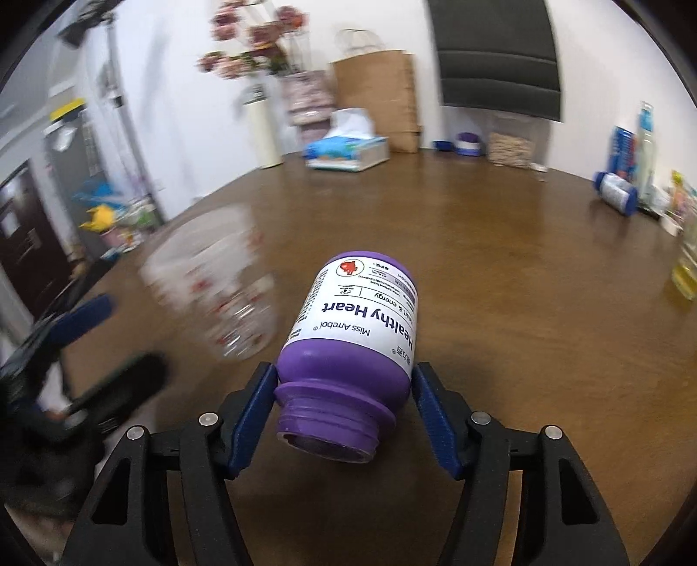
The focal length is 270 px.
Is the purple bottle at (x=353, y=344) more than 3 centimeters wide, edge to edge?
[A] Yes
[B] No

[A]

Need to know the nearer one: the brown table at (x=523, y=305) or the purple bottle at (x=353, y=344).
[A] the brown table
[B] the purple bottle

[B]

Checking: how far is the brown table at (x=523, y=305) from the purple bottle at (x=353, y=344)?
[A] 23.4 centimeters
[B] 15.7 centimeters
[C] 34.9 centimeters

[B]

